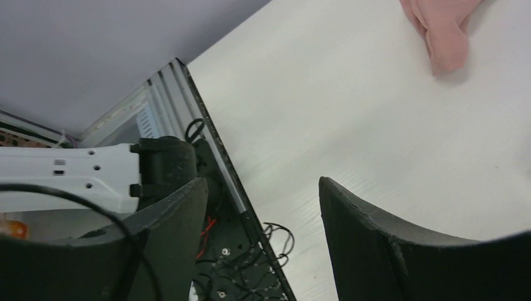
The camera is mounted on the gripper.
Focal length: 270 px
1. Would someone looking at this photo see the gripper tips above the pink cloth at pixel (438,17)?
no
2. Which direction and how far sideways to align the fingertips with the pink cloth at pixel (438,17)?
right: 8.1 inches
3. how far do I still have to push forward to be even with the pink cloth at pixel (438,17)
around 9.4 inches
